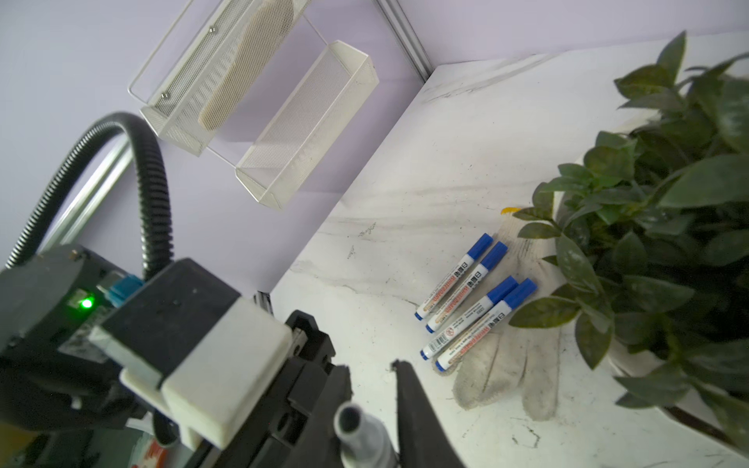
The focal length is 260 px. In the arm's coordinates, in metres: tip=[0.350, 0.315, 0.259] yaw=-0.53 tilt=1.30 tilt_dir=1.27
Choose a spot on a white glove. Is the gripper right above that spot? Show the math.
White glove: pixel (513, 358)
Where the gripper would land: (538, 441)
Offset right in the picture ≈ 0.004 m
Offset up in the picture ≈ 0.063 m
Picture right, in the arm's axes = (cos(yaw), sin(yaw)) = (cos(-0.53), sin(-0.53)) = (0.863, -0.506)
Picture up, in the arm's axes = (-sin(yaw), cos(yaw)) = (0.506, 0.863)
Move = offset right × picture right + offset up × picture up = 0.004 × (0.863, -0.506) + 0.063 × (0.506, 0.863) = (0.035, 0.052) m
New position = tip + move = (0.350, 0.315) + (0.035, 0.052) = (0.385, 0.367) m
Distance to move = √(0.035² + 0.052²) = 0.063 m
Lined up (within 0.02 m)? 0.063 ≥ 0.02, so no
